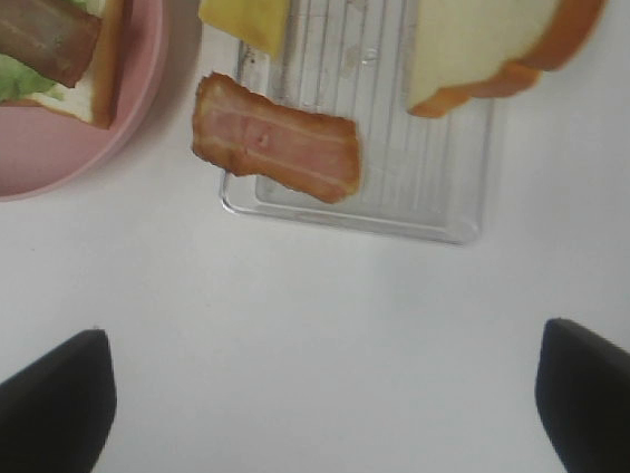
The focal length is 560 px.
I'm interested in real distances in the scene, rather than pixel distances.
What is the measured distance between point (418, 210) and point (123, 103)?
7.39 inches

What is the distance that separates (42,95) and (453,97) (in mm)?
229

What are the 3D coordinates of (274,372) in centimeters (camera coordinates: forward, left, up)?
(33.6, 2.4, -8.1)

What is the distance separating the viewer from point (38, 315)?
351mm

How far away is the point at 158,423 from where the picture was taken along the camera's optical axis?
0.34 meters

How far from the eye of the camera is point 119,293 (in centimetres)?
34.6

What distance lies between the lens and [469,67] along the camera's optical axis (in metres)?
0.25

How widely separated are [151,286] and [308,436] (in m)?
0.13

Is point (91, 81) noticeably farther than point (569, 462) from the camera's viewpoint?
Yes

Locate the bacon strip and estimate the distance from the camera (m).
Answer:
(277,140), 0.294 m

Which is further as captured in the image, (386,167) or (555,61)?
(386,167)

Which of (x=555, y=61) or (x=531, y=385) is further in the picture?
(x=531, y=385)

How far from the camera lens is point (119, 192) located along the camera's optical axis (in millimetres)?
345

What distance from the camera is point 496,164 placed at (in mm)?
321

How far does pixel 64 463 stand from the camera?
0.10 metres

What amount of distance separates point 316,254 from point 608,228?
0.17m

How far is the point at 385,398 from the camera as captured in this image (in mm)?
330

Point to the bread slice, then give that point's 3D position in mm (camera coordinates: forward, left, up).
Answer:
(487, 29), at (237, -74, 89)

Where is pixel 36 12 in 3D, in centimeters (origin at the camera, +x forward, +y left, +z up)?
(31.4, 15.6, 12.5)
